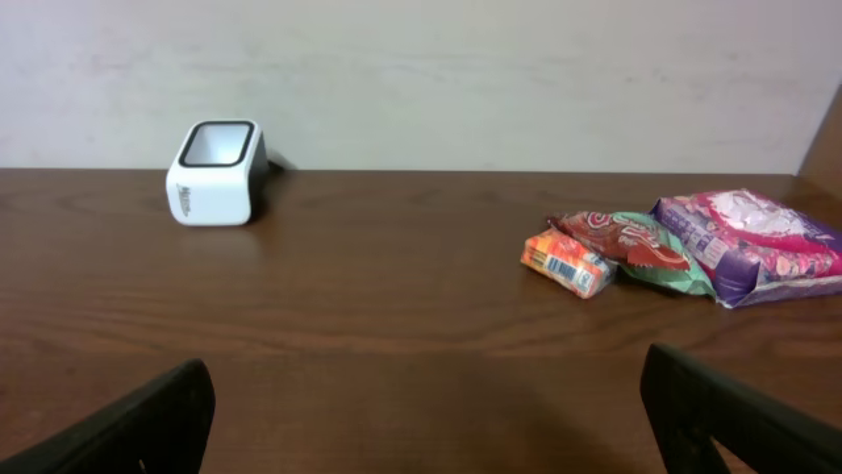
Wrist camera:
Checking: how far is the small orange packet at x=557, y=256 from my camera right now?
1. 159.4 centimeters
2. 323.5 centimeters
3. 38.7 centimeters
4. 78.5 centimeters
3. 38.7 centimeters
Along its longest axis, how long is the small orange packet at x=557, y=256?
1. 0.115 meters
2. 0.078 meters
2. 0.078 meters
